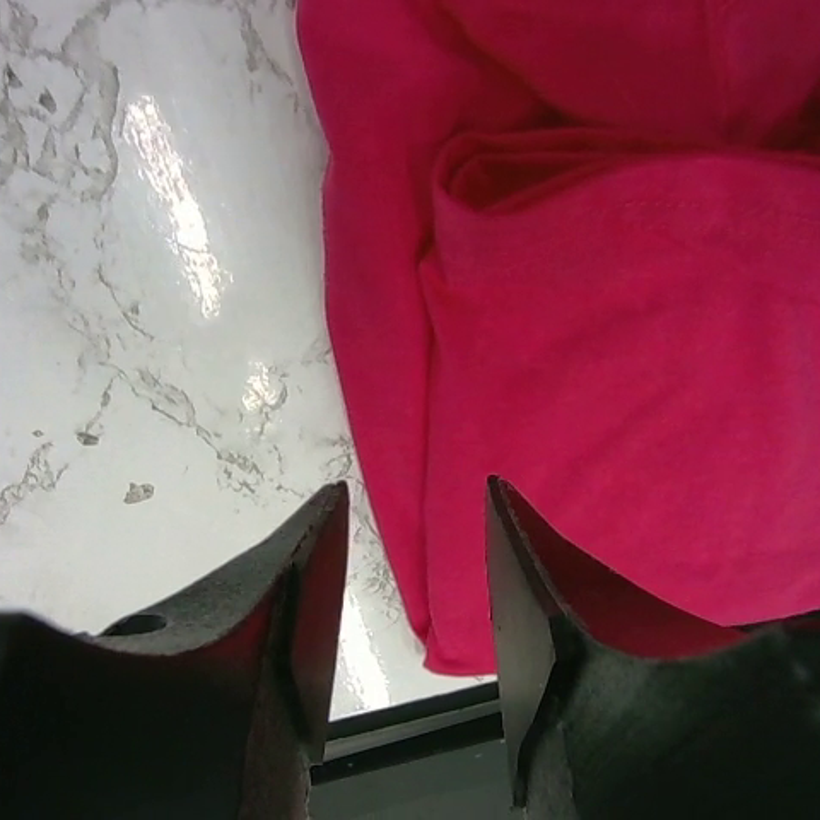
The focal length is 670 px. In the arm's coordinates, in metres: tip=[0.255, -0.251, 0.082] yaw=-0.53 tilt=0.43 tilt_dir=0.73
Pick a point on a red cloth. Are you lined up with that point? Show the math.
Red cloth: pixel (641, 240)
Where the gripper would land: (387, 384)
Error right in the picture ~ 0.066 m
Error up in the picture ~ 0.046 m
Picture right, in the arm's axes = (cos(yaw), sin(yaw)) = (cos(-0.53), sin(-0.53)) = (0.863, -0.506)
Picture up, in the arm's axes = (-sin(yaw), cos(yaw)) = (0.506, 0.863)
Move = error right * picture right + error up * picture up = 0.066 * (0.863, -0.506) + 0.046 * (0.506, 0.863) = (0.080, 0.006) m
New position = tip + move = (0.255, -0.251) + (0.080, 0.006) = (0.335, -0.245) m
Distance to move = sqrt(0.080**2 + 0.006**2) = 0.080 m
Lined up (within 0.02 m)? 0.080 >= 0.02, so no
